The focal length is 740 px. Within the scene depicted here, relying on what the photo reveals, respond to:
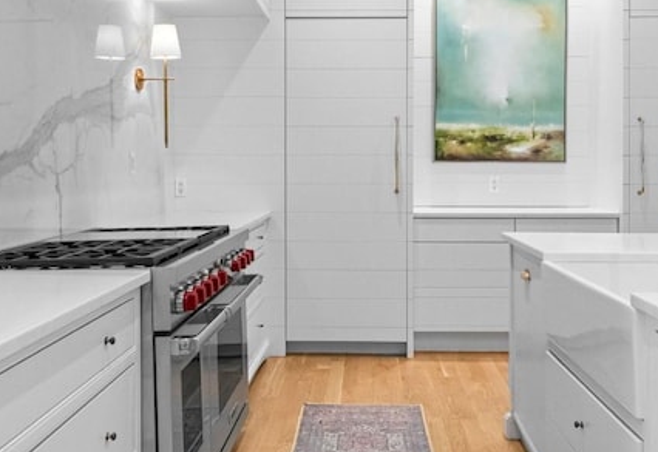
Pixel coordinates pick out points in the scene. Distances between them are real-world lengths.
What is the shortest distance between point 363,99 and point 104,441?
296 cm

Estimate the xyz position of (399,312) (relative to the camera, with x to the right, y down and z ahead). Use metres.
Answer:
(0.41, 0.50, 4.32)

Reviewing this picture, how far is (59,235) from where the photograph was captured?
2.57 meters

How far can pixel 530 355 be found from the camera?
8.63 feet

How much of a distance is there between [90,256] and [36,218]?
0.60 m

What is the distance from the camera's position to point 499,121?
15.4 ft

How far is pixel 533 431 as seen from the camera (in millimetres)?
2636

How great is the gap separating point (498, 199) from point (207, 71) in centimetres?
199

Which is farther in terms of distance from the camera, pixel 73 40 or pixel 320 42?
pixel 320 42

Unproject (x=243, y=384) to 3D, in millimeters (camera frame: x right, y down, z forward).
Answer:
(-340, 633, 3005)

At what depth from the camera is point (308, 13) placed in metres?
4.23

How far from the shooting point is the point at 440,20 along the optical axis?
4663 mm

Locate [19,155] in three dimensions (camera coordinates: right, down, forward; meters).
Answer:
(-0.94, -0.22, 2.28)

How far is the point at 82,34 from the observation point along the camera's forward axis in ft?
9.05

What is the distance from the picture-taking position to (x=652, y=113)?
4.13m

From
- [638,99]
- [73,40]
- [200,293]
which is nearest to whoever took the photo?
[200,293]

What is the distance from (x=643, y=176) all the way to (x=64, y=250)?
3289 mm

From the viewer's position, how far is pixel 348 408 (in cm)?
343

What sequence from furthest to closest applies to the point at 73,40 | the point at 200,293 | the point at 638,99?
the point at 638,99 > the point at 73,40 > the point at 200,293

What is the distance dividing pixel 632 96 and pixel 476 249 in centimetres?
125

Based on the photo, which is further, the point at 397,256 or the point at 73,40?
the point at 397,256

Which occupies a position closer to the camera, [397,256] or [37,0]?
[37,0]

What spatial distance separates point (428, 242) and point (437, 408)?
1174 millimetres
